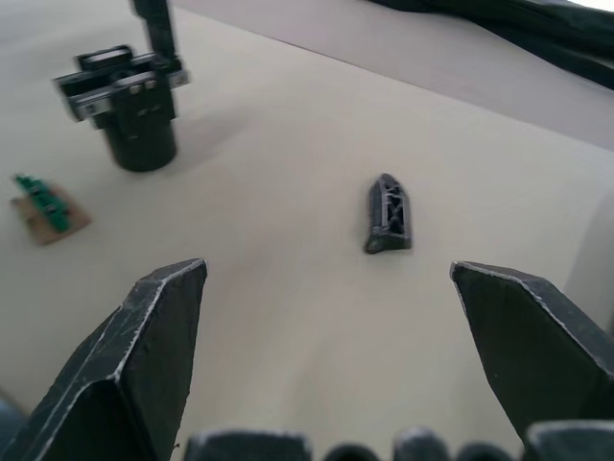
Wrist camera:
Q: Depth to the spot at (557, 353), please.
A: It's roughly 2.6 in from the lens.
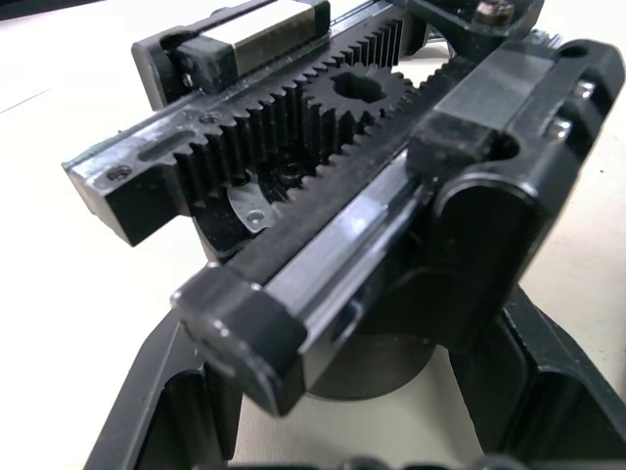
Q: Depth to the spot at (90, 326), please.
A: It's roughly 4.2 in from the lens.
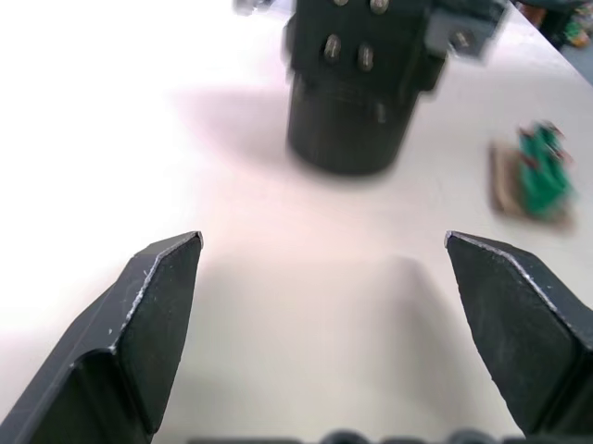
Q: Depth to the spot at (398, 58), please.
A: It's roughly 3.8 in from the lens.
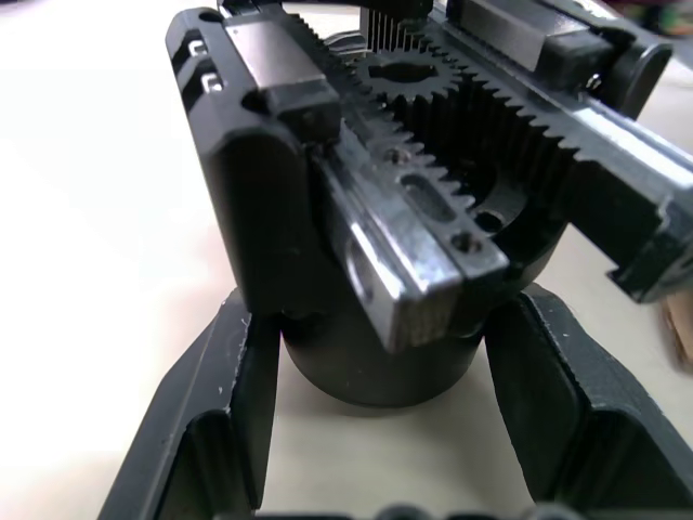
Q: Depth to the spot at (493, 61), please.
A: It's roughly 2.6 in from the lens.
